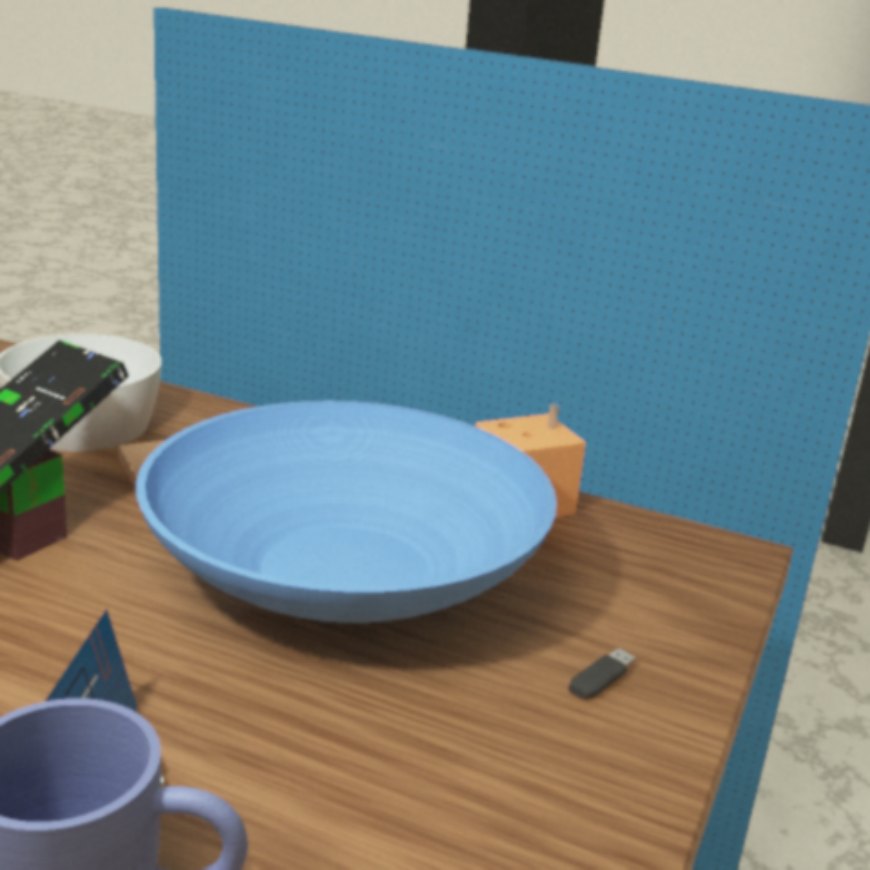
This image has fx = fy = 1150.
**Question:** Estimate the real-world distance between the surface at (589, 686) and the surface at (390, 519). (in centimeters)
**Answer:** 20.2 cm

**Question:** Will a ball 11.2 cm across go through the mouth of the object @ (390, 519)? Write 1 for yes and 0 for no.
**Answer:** 1

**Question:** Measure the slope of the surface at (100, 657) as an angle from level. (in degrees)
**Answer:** 76 deg

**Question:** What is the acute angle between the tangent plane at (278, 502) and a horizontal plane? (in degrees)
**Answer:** 32 deg

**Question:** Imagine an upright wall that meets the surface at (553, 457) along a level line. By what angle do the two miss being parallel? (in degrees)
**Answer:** 0 deg

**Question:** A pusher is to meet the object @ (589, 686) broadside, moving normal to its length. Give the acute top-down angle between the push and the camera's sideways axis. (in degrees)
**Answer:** 39 deg

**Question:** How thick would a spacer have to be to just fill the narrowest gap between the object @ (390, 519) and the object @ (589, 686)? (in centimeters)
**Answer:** 6.6 cm

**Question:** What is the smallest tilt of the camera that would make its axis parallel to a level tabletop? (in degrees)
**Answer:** 24 deg

